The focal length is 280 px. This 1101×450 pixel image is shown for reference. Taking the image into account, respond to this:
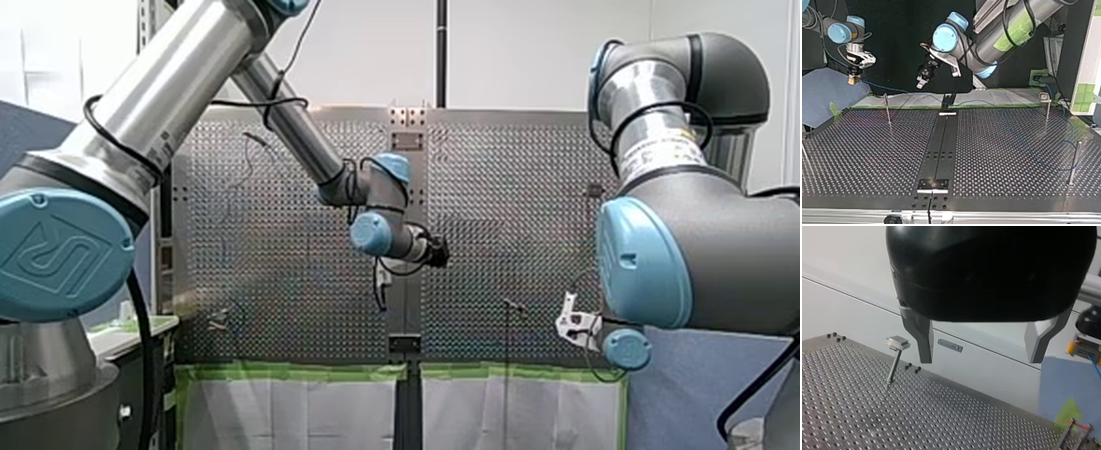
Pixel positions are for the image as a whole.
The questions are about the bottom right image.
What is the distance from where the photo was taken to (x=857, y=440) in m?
0.446

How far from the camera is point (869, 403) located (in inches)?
21.96

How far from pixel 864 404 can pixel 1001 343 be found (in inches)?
38.09

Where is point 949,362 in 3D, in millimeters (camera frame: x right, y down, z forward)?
(-11, 112, 1284)

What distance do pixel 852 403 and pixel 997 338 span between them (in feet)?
3.387

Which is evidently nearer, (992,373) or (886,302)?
(992,373)

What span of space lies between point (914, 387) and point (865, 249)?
1024 millimetres

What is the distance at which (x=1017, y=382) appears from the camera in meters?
1.244

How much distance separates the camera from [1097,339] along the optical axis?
486mm

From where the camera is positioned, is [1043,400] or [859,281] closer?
[1043,400]

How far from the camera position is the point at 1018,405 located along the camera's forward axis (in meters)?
1.248

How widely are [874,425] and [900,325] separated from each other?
837 mm

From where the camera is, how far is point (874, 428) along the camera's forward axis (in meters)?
0.486

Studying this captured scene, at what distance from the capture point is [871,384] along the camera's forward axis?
63.5cm

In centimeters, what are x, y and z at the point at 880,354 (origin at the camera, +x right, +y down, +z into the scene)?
(-20.6, 4.7, 82.5)

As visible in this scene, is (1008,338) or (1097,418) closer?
(1097,418)

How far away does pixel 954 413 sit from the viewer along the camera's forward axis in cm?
63.7

